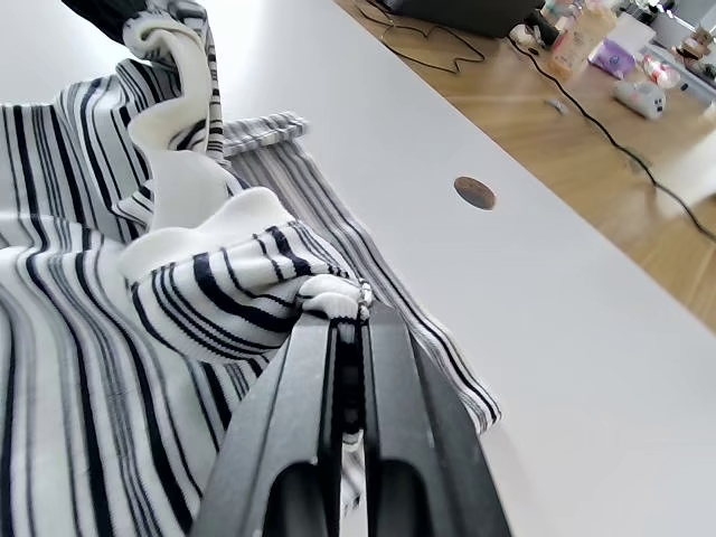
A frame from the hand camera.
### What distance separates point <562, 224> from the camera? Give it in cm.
It's 37.9 cm away.

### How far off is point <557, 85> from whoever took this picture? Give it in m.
Estimated at 0.726 m.

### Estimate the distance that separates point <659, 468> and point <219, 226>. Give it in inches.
Roughly 12.0 in.

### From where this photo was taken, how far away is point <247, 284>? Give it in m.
Maybe 0.094 m.

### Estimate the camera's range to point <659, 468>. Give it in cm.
I'd estimate 22.4 cm.

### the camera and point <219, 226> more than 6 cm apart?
Yes

